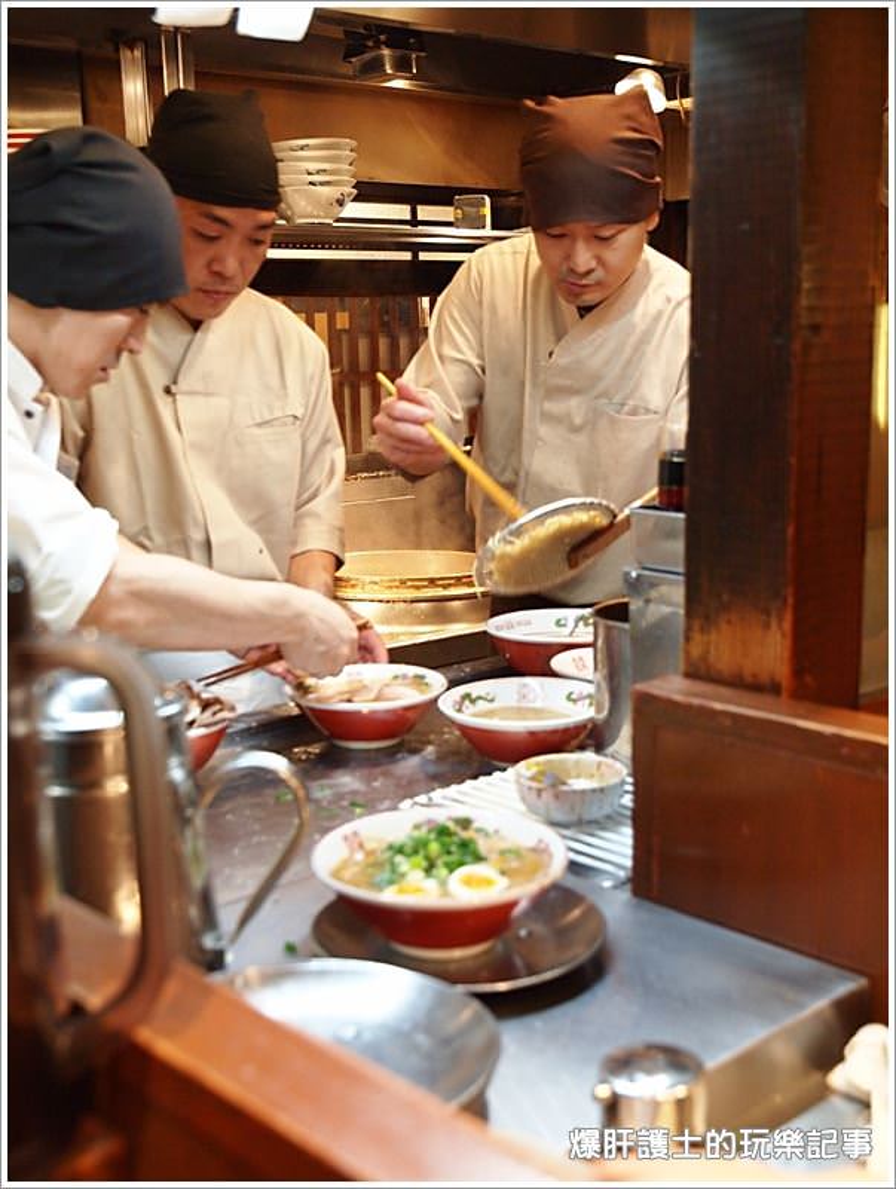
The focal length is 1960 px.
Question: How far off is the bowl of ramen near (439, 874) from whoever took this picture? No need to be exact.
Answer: It's roughly 5 feet from the lens.

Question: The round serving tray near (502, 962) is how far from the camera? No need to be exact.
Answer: Depth: 5 feet.

